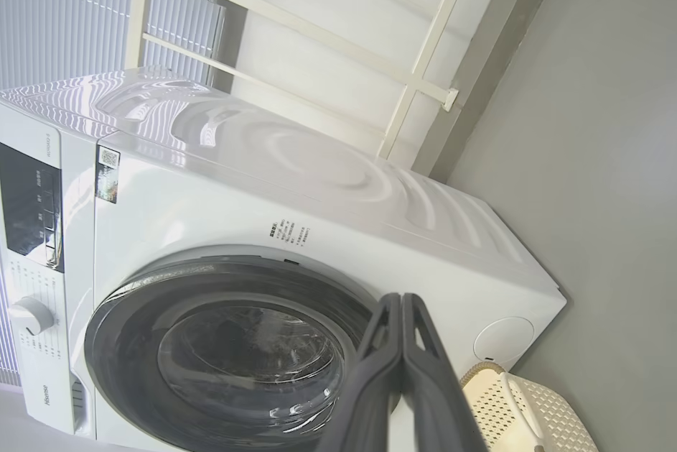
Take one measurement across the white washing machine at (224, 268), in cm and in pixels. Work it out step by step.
Actual span ≈ 77.1 cm
Edge pixels: (0, 239), (556, 313)
Apparent span = √((556 − 0)² + (313 − 239)²) = 561 px
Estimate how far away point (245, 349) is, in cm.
60.4
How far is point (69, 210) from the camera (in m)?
0.398
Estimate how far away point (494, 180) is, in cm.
95.1
